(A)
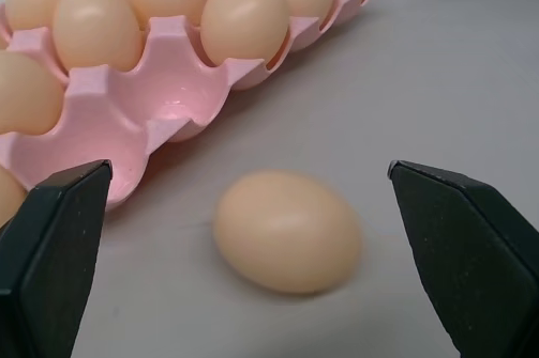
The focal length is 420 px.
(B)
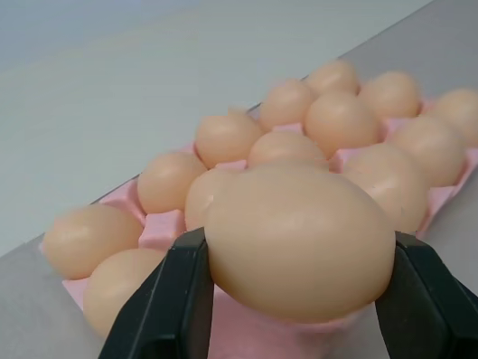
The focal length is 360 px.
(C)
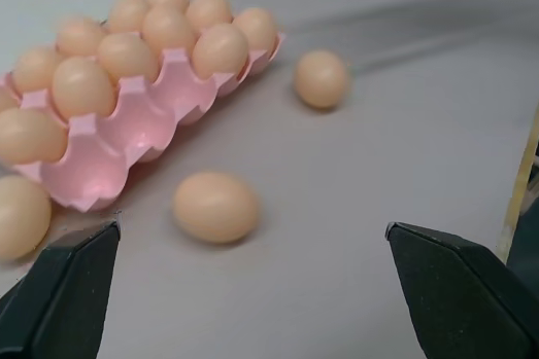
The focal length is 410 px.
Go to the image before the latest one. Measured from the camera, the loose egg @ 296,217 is 7.8 cm away.
